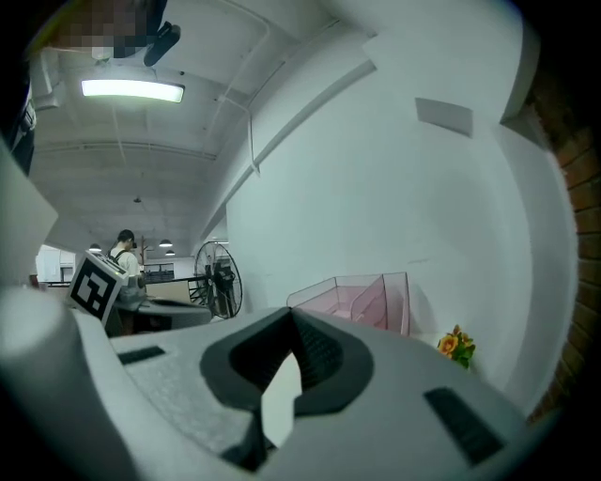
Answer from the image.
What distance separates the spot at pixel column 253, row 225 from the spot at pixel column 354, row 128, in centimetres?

That's roughly 115 centimetres.

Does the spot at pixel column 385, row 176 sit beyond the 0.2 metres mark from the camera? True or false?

True

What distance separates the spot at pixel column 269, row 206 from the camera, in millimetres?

Somewhere near 1156 millimetres.

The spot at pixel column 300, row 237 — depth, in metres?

0.90 metres or so.

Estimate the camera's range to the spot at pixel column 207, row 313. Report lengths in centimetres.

Looks like 17 centimetres.

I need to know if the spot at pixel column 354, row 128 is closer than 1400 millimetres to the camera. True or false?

True

